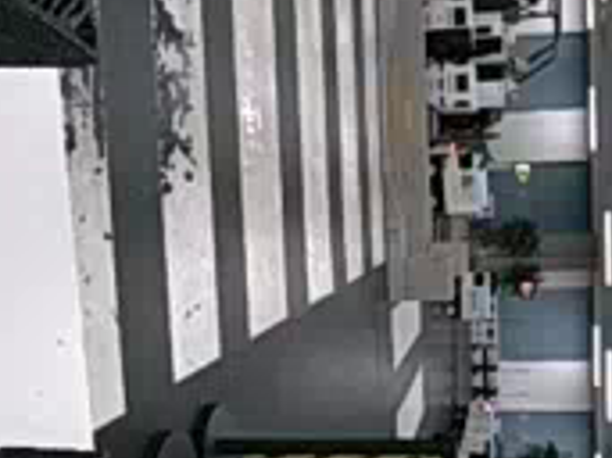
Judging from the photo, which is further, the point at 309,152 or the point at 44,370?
the point at 309,152

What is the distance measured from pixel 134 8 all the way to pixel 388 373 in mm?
4543

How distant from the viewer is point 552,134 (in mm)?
11309

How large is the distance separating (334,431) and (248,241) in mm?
1773

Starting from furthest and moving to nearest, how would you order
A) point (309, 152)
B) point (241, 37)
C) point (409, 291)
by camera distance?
point (409, 291), point (309, 152), point (241, 37)

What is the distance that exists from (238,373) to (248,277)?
412mm

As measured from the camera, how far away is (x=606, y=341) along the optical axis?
1055.3 cm

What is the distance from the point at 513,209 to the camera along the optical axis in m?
11.433

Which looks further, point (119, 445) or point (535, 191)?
point (535, 191)

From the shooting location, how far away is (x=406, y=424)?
23.381 ft

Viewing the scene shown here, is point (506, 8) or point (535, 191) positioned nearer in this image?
point (506, 8)

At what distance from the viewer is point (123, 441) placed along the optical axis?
88.47 inches

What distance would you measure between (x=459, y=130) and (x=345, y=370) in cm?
577.8

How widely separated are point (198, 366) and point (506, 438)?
9.652m

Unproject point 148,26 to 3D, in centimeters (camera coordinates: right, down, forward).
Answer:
(-48.1, -62.7, 249.6)

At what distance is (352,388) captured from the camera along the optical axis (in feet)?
16.620

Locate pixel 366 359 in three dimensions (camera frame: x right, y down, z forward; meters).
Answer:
(0.444, 0.938, 5.529)

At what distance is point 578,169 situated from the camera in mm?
11199

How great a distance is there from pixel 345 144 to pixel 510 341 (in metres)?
7.316

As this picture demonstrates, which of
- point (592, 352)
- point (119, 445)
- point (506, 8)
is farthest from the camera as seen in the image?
point (592, 352)

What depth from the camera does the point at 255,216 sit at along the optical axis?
338.9 cm

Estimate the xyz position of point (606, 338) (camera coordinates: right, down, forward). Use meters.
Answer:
(4.245, 1.543, 10.560)

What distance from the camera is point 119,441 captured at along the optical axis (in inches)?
87.91
